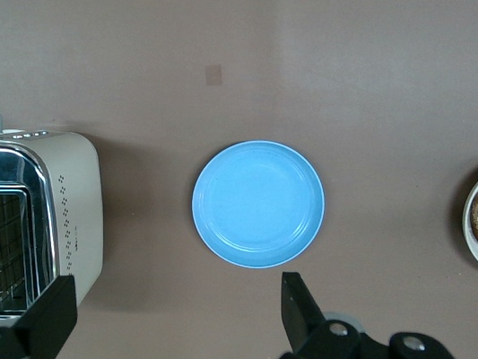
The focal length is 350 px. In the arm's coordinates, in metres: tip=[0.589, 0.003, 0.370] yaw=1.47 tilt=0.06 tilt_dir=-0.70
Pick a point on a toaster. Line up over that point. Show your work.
Toaster: at (66, 201)
Where the gripper would land: (205, 156)
Offset right in the image ≈ -0.159 m
Offset up in the image ≈ -0.029 m
Image right, in the arm's axes = (cos(yaw), sin(yaw)) = (cos(1.47), sin(1.47)) = (0.101, 0.995)
Image up, in the arm's axes = (-sin(yaw), cos(yaw)) = (-0.995, 0.101)
Move = offset right × image right + offset up × image up = -0.159 × (0.101, 0.995) + (-0.029) × (-0.995, 0.101) = (0.013, -0.161) m
New position = tip + move = (0.589, 0.003) + (0.013, -0.161) = (0.602, -0.158) m
Distance to move = √(0.013² + (-0.161)²) = 0.162 m
Lined up to begin with (within 0.02 m)? 0.162 ≥ 0.02, so no
